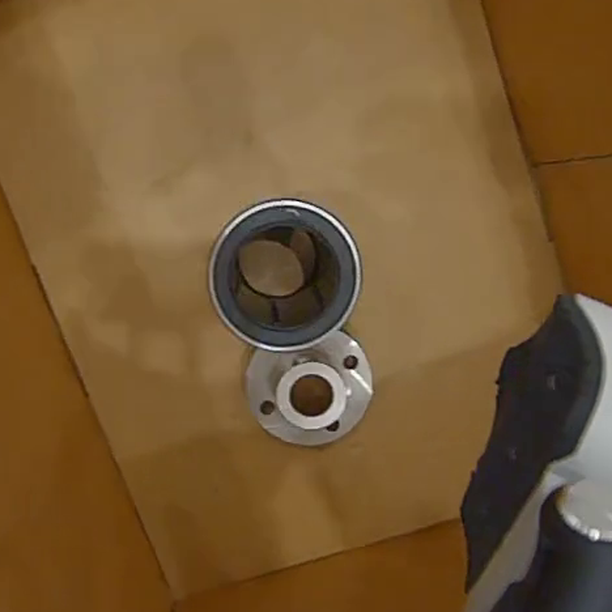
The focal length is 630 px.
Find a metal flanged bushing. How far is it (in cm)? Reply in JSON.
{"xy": [287, 272], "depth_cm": 27.0}
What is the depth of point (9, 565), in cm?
18.5
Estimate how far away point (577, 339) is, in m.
0.093
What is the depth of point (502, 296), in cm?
27.0
